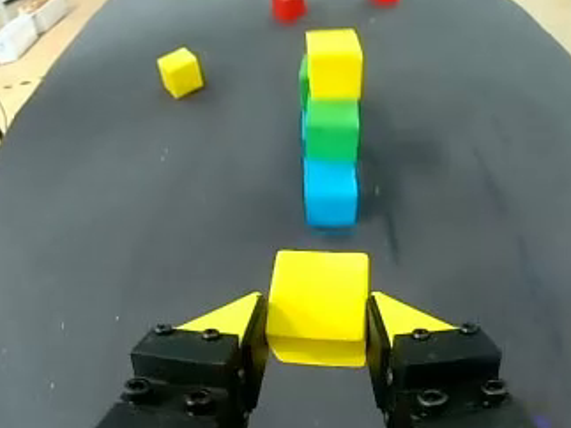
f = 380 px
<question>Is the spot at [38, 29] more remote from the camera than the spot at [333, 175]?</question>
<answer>Yes</answer>
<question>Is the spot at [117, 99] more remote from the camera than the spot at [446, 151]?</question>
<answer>Yes</answer>
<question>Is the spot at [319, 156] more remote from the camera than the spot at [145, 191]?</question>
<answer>No</answer>
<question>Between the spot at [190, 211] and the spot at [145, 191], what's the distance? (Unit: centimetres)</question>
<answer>4.3cm</answer>
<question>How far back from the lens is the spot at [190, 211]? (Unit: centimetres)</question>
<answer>24.8cm</answer>
